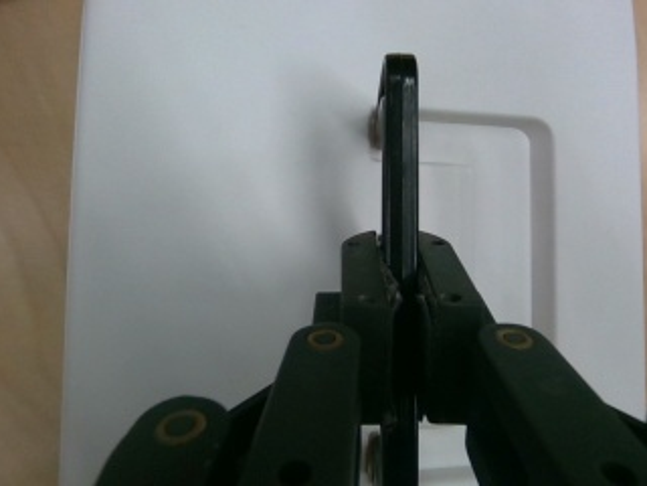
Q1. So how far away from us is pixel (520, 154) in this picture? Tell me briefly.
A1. The depth of pixel (520, 154) is 17.6 centimetres.

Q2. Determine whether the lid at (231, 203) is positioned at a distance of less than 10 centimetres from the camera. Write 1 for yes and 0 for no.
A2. 0

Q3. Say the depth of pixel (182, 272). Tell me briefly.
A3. From the lens, pixel (182, 272) is about 16.2 centimetres away.

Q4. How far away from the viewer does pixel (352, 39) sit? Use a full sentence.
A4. Relative to the camera, pixel (352, 39) sits at a depth of 16.4 centimetres.

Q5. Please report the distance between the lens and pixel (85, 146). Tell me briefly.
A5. In camera coordinates, pixel (85, 146) has a depth of 16.4 centimetres.

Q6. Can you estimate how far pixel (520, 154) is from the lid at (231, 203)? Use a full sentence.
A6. The distance of the lid at (231, 203) from pixel (520, 154) is about 11.7 centimetres.

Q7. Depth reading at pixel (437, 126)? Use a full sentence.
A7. From where the picture was taken, pixel (437, 126) is about 17.2 centimetres away.

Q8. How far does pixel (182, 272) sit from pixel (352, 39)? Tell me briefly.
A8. The distance from pixel (352, 39) to pixel (182, 272) is 10.6 centimetres.

